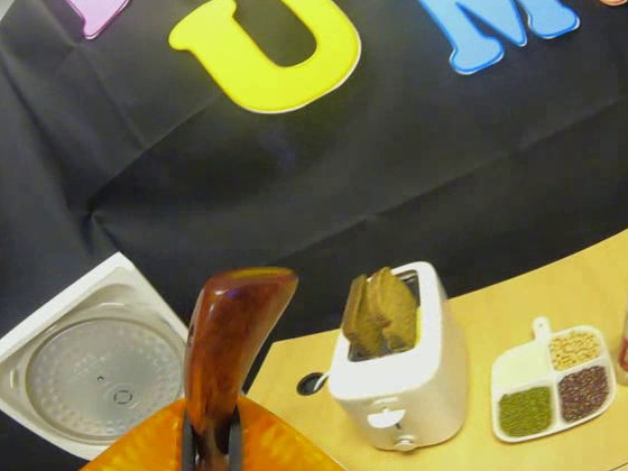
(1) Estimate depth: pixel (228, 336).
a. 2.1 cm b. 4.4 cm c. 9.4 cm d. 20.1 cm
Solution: c
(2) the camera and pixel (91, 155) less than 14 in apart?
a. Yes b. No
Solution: b
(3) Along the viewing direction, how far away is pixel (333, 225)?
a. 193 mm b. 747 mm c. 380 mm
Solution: b
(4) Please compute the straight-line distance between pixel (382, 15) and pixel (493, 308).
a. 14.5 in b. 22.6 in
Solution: b
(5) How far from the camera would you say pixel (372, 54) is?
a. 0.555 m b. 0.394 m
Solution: a
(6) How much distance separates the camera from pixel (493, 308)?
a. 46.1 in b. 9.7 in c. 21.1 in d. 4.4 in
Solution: c
